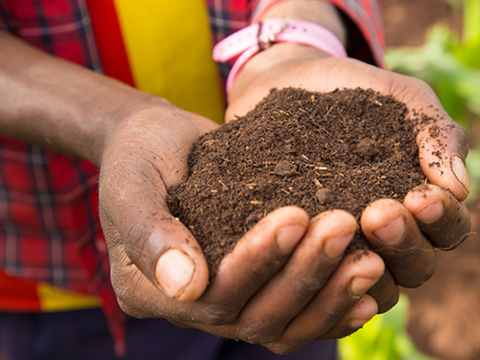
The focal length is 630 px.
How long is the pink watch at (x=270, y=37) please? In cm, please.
6.5 centimeters.

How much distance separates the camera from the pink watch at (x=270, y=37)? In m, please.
0.345 meters.

